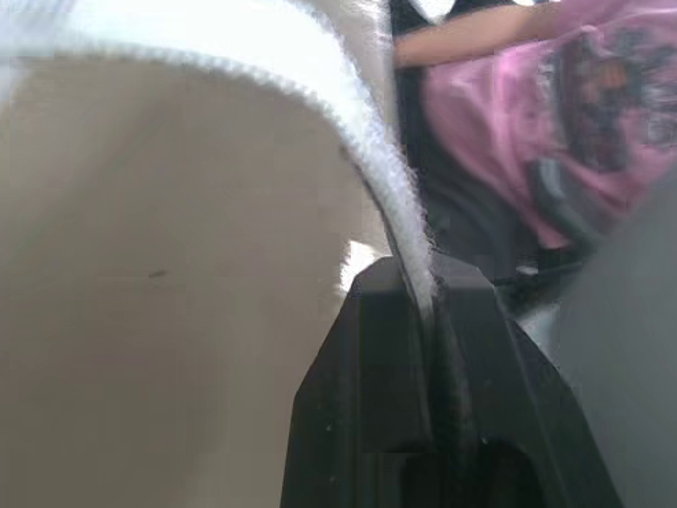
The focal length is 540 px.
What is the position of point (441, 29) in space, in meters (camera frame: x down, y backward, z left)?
(-0.363, -0.865, -0.166)

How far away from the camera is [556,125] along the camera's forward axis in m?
0.755

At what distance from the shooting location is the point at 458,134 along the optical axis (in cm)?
79.6

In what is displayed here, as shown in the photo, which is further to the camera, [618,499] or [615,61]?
[615,61]

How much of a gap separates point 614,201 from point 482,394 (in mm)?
752

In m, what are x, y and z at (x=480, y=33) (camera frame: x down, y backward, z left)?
(-0.350, -0.847, -0.226)

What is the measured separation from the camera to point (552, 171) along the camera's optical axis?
0.616m

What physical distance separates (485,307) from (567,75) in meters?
0.803

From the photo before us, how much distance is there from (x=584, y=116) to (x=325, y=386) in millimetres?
790

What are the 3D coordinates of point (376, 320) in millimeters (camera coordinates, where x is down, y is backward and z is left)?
(8, -70, -5)

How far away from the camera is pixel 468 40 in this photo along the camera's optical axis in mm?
852

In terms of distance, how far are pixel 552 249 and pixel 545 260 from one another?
0.058 ft

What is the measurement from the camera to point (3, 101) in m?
0.135

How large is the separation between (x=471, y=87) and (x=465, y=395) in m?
0.795

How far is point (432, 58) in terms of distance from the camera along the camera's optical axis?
0.868 m

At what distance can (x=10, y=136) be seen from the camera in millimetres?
130

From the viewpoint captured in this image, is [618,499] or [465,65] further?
[465,65]

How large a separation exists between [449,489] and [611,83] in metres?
0.809

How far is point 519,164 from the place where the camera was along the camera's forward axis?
2.477 feet

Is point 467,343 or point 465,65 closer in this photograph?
point 467,343

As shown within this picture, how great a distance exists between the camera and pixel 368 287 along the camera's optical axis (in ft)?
0.249
